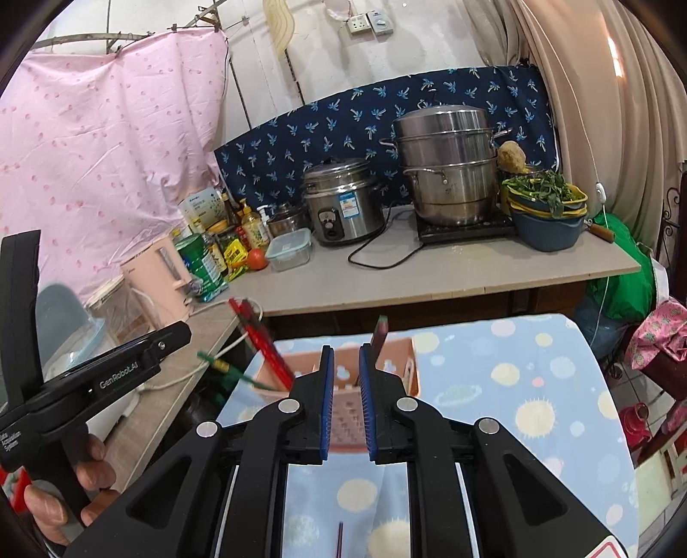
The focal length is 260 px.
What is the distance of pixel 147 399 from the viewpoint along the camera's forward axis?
0.405 metres

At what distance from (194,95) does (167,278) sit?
2.735ft

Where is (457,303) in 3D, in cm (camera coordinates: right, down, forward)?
(28.0, 3.7, 62.5)

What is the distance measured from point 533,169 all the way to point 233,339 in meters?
1.100

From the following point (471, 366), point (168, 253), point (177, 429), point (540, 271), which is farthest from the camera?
point (168, 253)

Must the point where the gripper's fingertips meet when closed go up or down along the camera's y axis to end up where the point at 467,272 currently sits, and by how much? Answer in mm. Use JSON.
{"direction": "up", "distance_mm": 73}

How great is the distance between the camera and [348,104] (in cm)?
82.4

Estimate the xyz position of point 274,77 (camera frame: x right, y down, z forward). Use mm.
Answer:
(-319, -944, 878)

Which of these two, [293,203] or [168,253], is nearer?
[168,253]

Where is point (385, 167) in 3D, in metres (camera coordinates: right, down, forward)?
(0.156, -0.472, 0.954)

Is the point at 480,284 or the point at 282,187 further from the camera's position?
the point at 282,187

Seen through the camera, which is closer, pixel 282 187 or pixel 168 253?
pixel 168 253

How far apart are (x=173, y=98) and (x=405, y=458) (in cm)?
123.7

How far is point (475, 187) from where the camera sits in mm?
587

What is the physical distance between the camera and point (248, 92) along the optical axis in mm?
930

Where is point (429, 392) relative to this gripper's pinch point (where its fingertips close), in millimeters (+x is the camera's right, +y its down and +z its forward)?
(125, 121, 237)

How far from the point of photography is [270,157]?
1.010 metres

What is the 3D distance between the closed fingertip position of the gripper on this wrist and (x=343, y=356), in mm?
185

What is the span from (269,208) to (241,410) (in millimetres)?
963

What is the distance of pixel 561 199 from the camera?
43.0 centimetres

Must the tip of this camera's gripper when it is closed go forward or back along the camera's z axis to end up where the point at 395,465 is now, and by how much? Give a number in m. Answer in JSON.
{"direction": "forward", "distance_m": 0.155}

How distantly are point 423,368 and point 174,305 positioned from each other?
649 millimetres

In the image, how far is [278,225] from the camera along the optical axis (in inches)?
39.99

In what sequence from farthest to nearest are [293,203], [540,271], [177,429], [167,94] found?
1. [293,203]
2. [167,94]
3. [177,429]
4. [540,271]

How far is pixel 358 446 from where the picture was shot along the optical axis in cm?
31.2

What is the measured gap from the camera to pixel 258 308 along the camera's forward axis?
66.1cm

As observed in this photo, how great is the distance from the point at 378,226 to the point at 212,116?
3.005 ft
